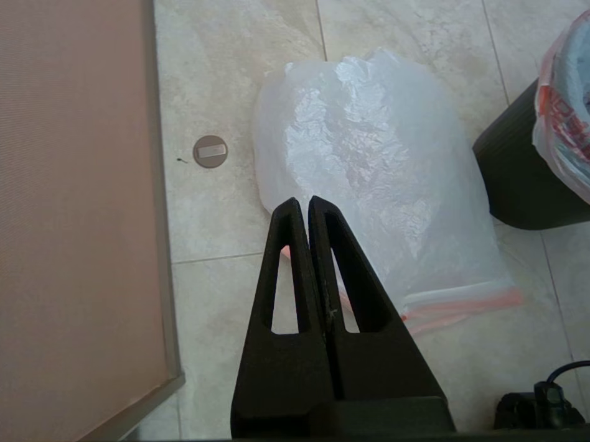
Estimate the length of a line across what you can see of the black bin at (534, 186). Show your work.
Real size ≈ 17.8 cm
Edges: (498, 117), (556, 227)
Apparent size = √((556 - 498)² + (227 - 117)²) = 124 px
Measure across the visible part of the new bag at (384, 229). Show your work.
Real size ≈ 42.1 cm
Edges: (331, 62), (417, 332)
Apparent size = √((417 - 331)² + (332 - 62)²) = 283 px
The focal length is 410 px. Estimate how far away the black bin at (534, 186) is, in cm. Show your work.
Distance = focal length · real size / apparent size = 410 · 17.8 / 124 = 58.9 cm
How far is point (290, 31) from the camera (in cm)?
75.6
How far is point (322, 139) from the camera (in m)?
0.532
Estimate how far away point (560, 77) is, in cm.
41.3
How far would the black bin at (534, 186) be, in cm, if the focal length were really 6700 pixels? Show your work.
Distance = focal length · real size / apparent size = 6700 · 17.8 / 124 = 961.8 cm
